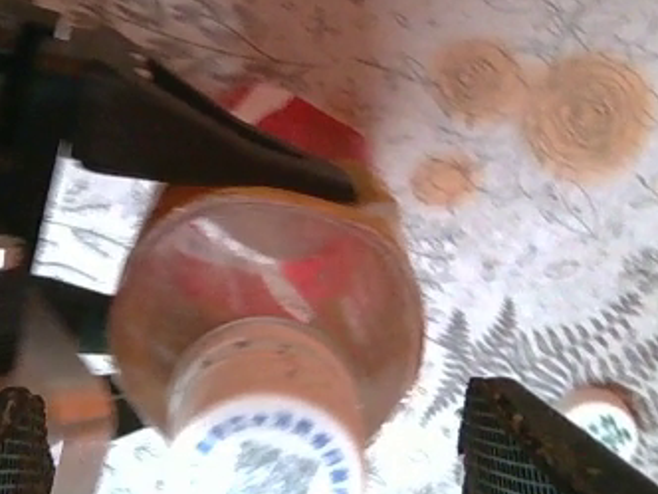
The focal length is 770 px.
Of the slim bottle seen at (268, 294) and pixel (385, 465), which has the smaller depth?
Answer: The slim bottle seen at (268, 294).
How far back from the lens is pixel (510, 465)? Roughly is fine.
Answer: Somewhere near 8 centimeters.
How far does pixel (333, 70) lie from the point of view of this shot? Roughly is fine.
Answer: 28 centimeters or so.
